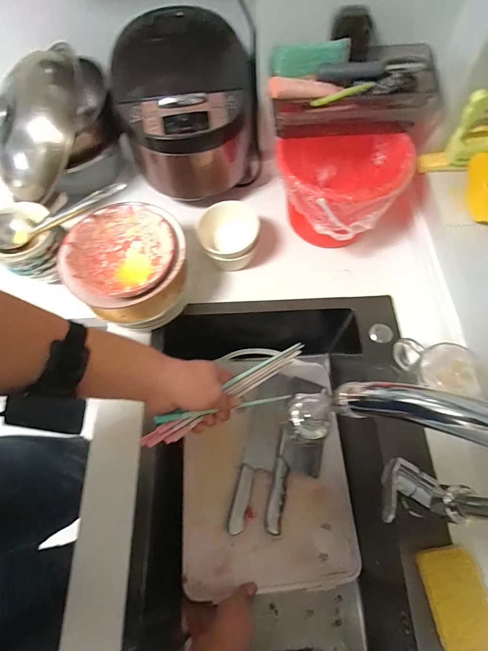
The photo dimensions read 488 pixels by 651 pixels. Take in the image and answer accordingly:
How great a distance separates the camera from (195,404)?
42.0 centimetres

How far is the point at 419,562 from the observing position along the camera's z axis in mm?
450

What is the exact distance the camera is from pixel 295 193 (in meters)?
0.558

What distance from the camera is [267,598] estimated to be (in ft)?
2.056

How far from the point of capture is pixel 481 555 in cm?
50.6

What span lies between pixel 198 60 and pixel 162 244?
1.310ft

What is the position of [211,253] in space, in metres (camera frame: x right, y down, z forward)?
(-0.057, -0.127, 0.603)

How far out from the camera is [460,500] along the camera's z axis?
37.2 cm

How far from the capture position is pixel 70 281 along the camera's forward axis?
20.24 inches

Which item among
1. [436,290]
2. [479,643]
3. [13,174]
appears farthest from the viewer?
[13,174]

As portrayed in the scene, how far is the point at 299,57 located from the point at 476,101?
0.275 m

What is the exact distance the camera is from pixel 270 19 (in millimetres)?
564

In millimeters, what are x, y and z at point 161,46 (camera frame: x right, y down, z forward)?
(-153, -514, 628)

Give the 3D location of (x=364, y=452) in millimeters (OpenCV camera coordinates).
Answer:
(223, 235, 632)

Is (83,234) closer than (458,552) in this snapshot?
No

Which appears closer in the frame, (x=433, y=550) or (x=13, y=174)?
(x=433, y=550)

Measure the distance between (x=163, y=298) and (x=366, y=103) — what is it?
449mm

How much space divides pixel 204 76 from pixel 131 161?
9.22 inches

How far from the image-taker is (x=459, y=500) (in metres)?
0.372

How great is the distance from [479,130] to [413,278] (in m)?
0.255

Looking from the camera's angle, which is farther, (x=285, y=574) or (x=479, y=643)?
(x=285, y=574)

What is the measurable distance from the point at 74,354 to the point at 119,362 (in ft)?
0.154

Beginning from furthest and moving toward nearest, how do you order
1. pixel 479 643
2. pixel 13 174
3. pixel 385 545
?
pixel 13 174 > pixel 385 545 > pixel 479 643
